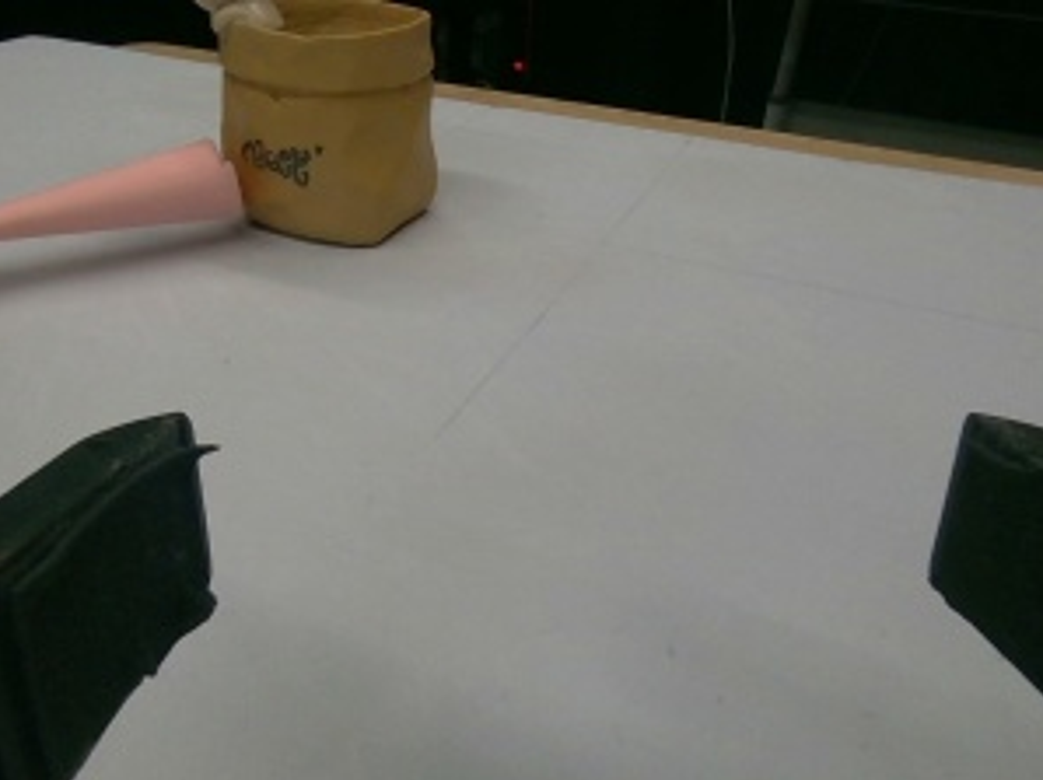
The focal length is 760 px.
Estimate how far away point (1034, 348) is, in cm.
24.6
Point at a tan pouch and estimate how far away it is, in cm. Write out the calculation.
Location: (330, 148)
Edge pixels: (225, 124), (428, 124)
Size in the image = 428 − 225 = 203 px
True size ≈ 7.5 cm
Distance = focal length × true size ÷ size in the image = 760 × 7.5 ÷ 203 = 28.1 cm
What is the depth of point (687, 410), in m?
0.216
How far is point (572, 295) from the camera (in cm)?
26.8
